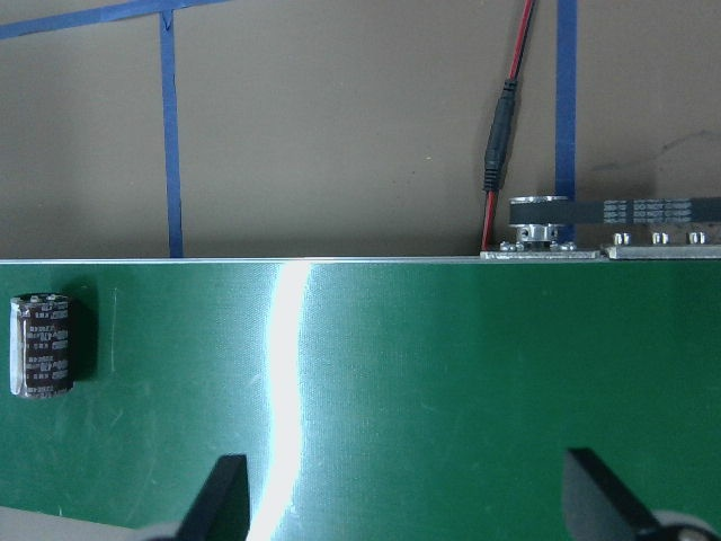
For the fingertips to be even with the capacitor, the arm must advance 12.2 cm.
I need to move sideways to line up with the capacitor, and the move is 18.7 cm to the left.
